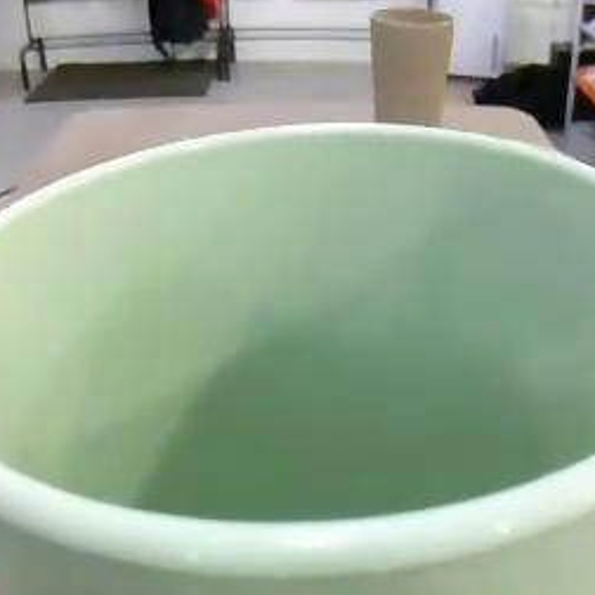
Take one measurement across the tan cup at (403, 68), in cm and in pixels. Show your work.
Real size ≈ 7.4 cm
Endpoints: (374, 68), (447, 68)
Size in pixels = 447 - 374 = 73 px
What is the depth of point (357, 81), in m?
3.89
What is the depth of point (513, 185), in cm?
10.4
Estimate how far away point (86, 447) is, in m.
0.12
